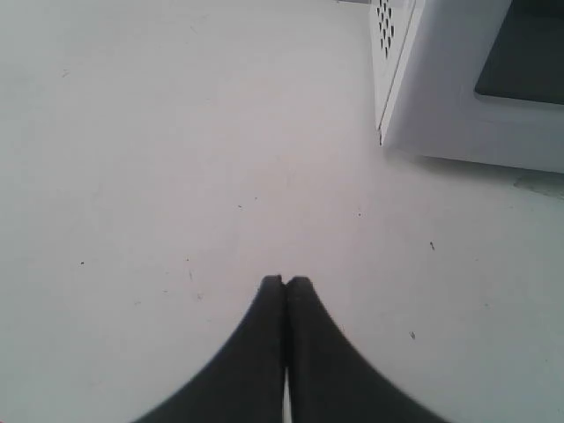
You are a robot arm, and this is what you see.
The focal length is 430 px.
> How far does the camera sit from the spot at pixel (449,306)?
27.2 cm.
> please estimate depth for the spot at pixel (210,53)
50.8 cm.
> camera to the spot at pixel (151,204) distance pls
31.7 cm.
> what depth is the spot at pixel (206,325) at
24.7 cm.
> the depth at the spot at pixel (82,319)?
24.3 cm.
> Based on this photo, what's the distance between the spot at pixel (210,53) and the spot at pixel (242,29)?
8.3 cm.
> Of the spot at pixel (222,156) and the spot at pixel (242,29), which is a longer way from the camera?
The spot at pixel (242,29).
